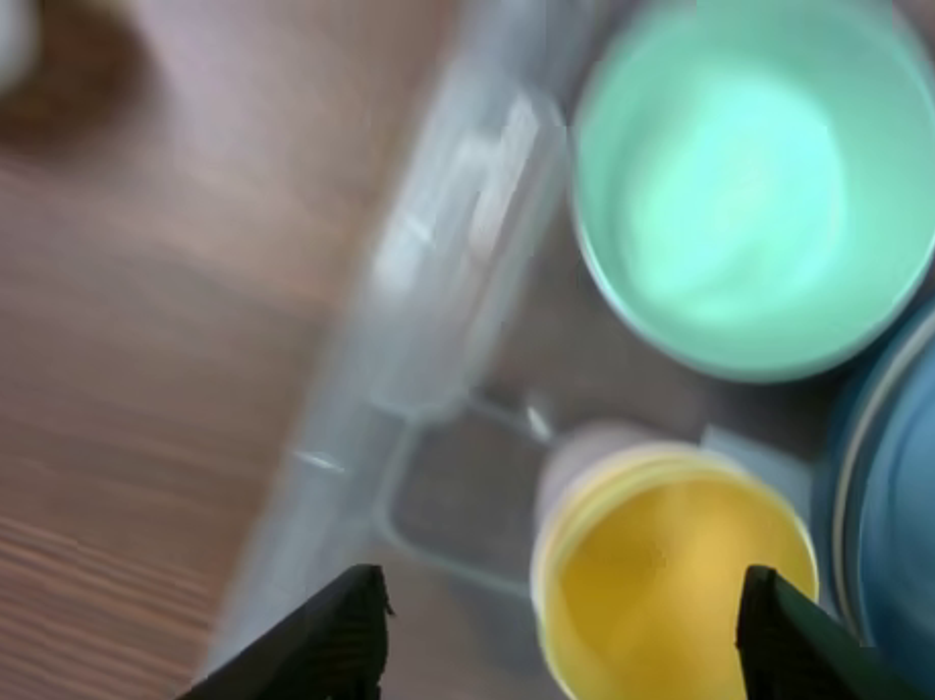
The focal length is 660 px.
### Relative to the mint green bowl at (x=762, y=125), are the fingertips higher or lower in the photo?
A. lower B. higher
A.

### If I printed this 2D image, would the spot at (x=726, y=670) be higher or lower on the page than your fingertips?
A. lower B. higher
A.

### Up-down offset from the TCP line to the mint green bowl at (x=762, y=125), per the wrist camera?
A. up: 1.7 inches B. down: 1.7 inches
A.

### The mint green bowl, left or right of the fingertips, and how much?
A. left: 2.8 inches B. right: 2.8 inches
B.

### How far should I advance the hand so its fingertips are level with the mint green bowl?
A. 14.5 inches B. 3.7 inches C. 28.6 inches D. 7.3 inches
D.

